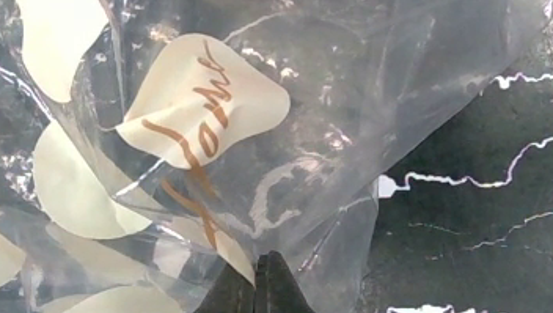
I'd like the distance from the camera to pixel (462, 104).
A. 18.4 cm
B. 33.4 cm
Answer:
A. 18.4 cm
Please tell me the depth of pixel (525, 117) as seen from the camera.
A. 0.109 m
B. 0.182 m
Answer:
B. 0.182 m
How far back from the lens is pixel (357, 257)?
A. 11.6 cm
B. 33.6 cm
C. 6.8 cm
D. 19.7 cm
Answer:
D. 19.7 cm
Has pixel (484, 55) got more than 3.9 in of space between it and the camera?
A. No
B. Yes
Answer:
B. Yes
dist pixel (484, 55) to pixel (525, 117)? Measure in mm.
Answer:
20 mm
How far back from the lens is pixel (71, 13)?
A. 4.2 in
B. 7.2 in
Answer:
A. 4.2 in
